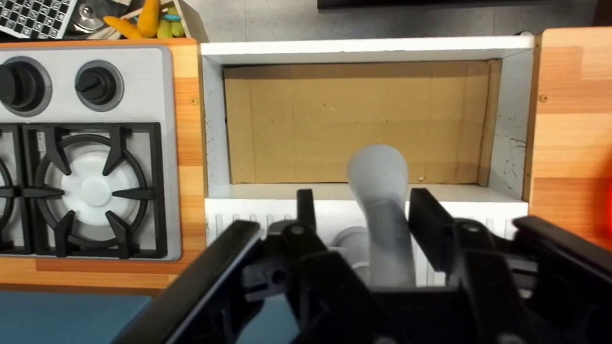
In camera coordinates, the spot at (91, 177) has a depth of 35.8 cm.
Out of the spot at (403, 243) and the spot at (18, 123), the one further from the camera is the spot at (18, 123).
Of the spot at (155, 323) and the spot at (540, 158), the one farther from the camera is the spot at (540, 158).
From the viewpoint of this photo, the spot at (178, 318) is 8.3 cm away.
